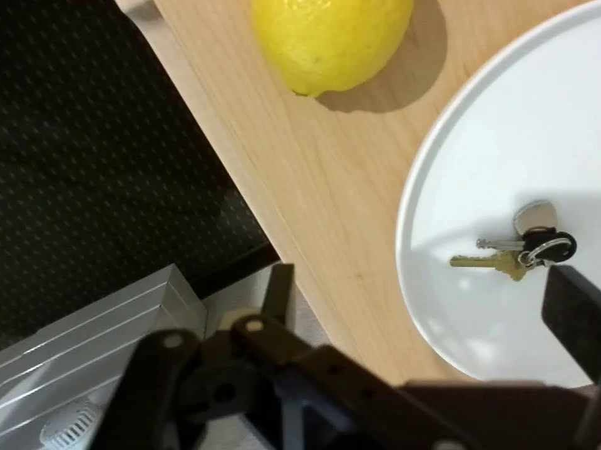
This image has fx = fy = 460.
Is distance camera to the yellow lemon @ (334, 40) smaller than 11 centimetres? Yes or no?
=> no
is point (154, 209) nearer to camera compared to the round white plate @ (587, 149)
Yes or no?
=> no
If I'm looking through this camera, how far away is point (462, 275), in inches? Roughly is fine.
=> ~12 inches
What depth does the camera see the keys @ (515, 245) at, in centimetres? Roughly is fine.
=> ~27 centimetres
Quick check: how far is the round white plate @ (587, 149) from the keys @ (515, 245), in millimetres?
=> ~72 millimetres
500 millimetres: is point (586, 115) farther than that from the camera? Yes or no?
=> no
